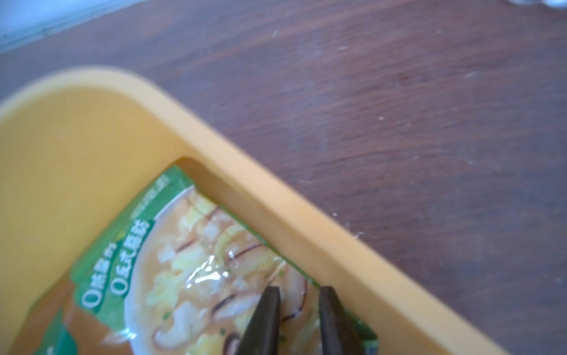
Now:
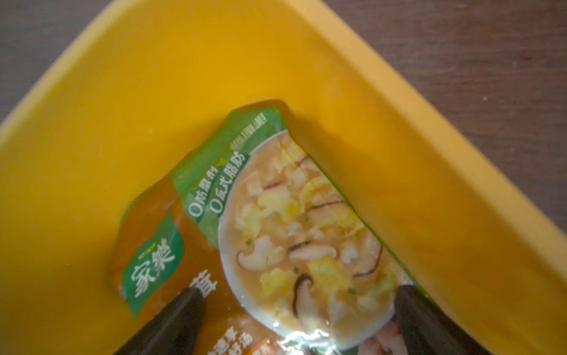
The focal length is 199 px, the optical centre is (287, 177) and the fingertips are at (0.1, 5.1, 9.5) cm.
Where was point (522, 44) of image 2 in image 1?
[398, 68]
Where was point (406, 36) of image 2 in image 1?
[304, 81]
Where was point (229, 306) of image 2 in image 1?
out of view
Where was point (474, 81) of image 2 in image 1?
[368, 106]
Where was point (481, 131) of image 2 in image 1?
[386, 147]
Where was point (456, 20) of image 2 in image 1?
[342, 60]
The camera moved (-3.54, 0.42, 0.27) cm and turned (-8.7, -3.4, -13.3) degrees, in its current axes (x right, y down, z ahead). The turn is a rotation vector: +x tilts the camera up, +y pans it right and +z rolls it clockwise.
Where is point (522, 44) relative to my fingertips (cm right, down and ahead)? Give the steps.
Match in image 1: (398, 68)
Lens distortion: small
With the camera's turn undone = (398, 68) rotated by (8.7, 3.4, 13.3) degrees = (455, 55)
Shift in x = 455 − 522 = -67 px
Pixels from centre = 455 − 287 = 168 px
Depth = (focal length × move right − pixels from centre × move ahead) / shift = (199 × (-3.54) − 168 × 0.27) / (-67) = (-704.46 − 45.36) / (-67) = -749.82 / (-67) = 11.2 cm
Right of the camera ≈ 13.3 cm
Down from the camera ≈ -7.0 cm
Offset = (right, down, depth) − fingertips = (13.3, -7.0, 11.2) − (0.1, 5.1, 9.5) = (13.2, -12.1, 1.7) cm
Between the fingers? no
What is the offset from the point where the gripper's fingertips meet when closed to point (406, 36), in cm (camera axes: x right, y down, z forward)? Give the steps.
Match in image 1: (304, 81)
Lens distortion: small
With the camera's turn undone = (304, 81) rotated by (8.7, 3.4, 13.3) degrees = (346, 48)
Shift in x = 346 − 406 = -60 px
Pixels from centre = 346 − 287 = 59 px
Depth = (focal length × move right − pixels from centre × move ahead) / shift = (199 × (-3.54) − 59 × 0.27) / (-60) = (-704.46 − 15.93) / (-60) = -720.39 / (-60) = 12.0 cm
Right of the camera ≈ 7.1 cm
Down from the camera ≈ -7.9 cm
Offset = (right, down, depth) − fingertips = (7.1, -7.9, 12.0) − (0.1, 5.1, 9.5) = (7.0, -13.0, 2.5) cm
Between the fingers? no
